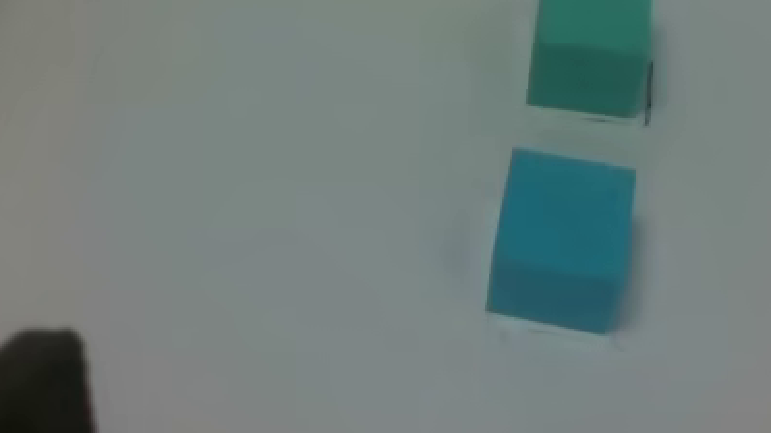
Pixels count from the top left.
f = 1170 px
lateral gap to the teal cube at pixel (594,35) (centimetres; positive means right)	+6.5
